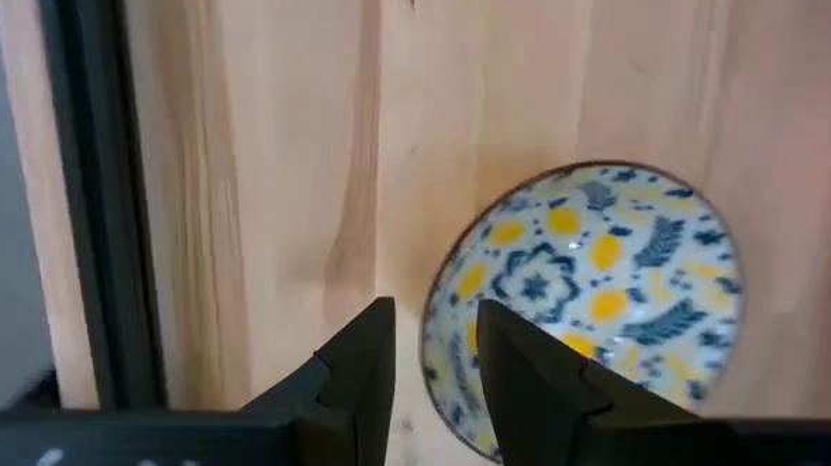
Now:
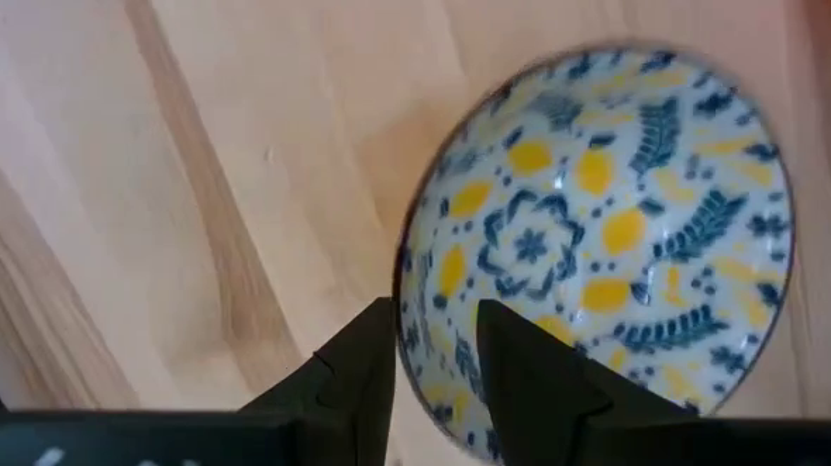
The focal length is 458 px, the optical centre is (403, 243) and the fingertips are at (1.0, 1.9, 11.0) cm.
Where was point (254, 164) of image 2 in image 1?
[402, 152]
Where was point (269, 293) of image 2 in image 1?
[372, 252]
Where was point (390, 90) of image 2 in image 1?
[520, 135]
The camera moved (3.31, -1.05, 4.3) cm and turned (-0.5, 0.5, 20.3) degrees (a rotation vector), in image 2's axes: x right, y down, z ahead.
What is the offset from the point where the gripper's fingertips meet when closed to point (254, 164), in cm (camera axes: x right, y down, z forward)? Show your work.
Same point in image 1: (402, 152)
Lens distortion: small
With the camera's turn undone = (402, 152) rotated by (0.5, -0.5, -20.3) degrees = (366, 155)
Parallax in x = 366 - 254 = 112 px
Pixels from centre = 366 - 403 = -37 px
Depth = (focal length × move right - pixels from centre × move ahead) / parallax = (458 × 3.31 - (-37) × 4.3) / 112 = (1515.98 - (-159.1)) / 112 = 1675.08 / 112 = 15.0 cm
Right of the camera = (x - centre x) × depth / focal length = (254 - 403) × 15.0 / 458 = -4.9 cm
Down from the camera = (y - centre y) × depth / focal length = (164 - 243) × 15.0 / 458 = -2.6 cm
Offset = (right, down, depth) - fingertips = (-4.9, -2.6, 15.0) - (1.0, 1.9, 11.0) = (-5.9, -4.5, 4.0) cm
Between the fingers? no
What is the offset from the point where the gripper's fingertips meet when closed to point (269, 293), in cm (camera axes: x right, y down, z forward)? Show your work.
Same point in image 1: (372, 252)
Lens distortion: small
With the camera's turn undone = (372, 252) rotated by (0.5, -0.5, -20.3) degrees = (372, 259)
Parallax in x = 372 - 269 = 103 px
Pixels from centre = 372 - 403 = -31 px
Depth = (focal length × move right - pixels from centre × move ahead) / parallax = (458 × 3.31 - (-31) × 4.3) / 103 = (1515.98 - (-133.3)) / 103 = 1649.28 / 103 = 16.0 cm
Right of the camera = (x - centre x) × depth / focal length = (269 - 403) × 16.0 / 458 = -4.7 cm
Down from the camera = (y - centre y) × depth / focal length = (293 - 243) × 16.0 / 458 = 1.7 cm
Offset = (right, down, depth) - fingertips = (-4.7, 1.7, 16.0) - (1.0, 1.9, 11.0) = (-5.7, -0.2, 5.0) cm
Between the fingers? no
